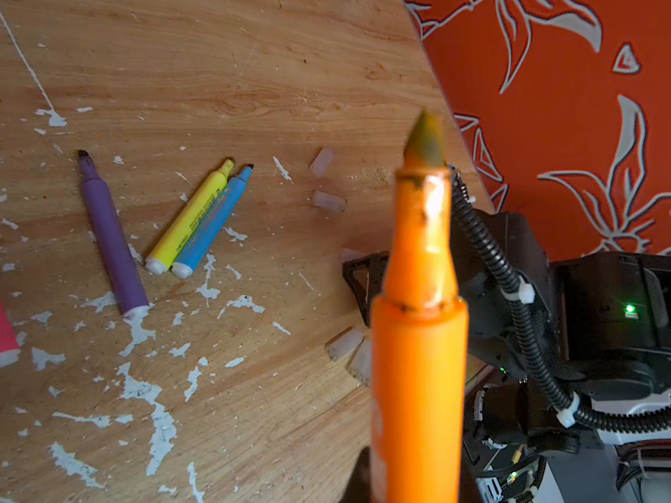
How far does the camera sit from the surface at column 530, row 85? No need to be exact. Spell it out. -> Sixty centimetres
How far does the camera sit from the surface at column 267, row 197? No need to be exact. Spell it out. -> Thirty-nine centimetres
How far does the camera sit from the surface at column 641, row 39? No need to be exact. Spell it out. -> Forty-six centimetres
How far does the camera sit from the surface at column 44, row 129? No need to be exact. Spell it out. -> Thirty-one centimetres
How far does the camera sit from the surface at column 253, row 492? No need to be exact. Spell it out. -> Twenty-nine centimetres
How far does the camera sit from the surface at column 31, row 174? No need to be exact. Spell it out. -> Thirty centimetres
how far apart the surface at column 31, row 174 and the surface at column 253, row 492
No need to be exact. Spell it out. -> Twenty-six centimetres
